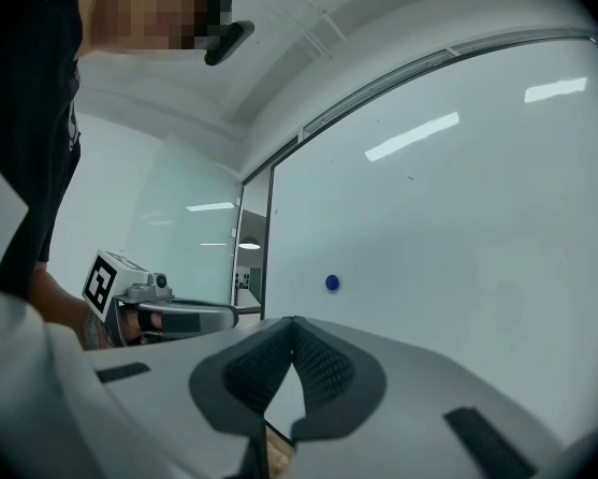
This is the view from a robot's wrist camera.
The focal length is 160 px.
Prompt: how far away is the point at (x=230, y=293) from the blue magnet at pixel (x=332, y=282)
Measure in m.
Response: 1.436

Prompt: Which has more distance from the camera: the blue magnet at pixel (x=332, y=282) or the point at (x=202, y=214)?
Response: point at (x=202, y=214)

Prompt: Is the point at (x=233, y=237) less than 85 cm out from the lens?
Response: No

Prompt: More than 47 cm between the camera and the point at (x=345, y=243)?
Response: No

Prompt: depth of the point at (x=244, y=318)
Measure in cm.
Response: 176.2

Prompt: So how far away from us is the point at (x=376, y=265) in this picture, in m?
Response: 0.260

